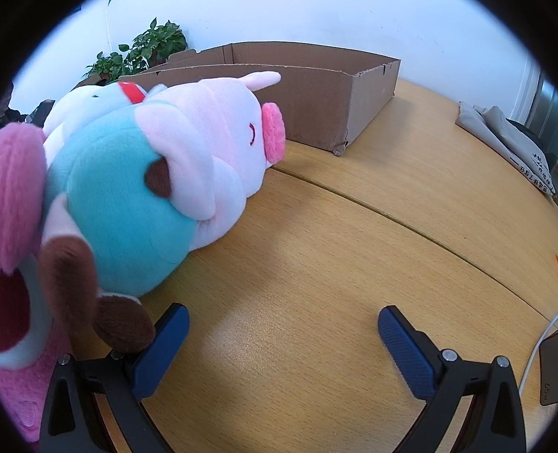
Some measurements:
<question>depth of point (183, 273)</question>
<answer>~12.3 cm.</answer>
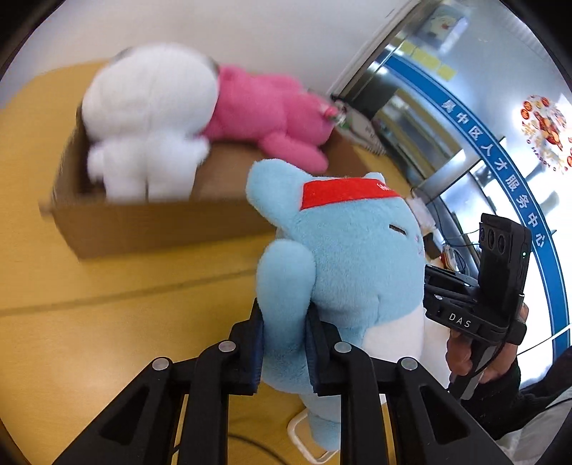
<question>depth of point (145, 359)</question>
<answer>~14.7 cm.</answer>
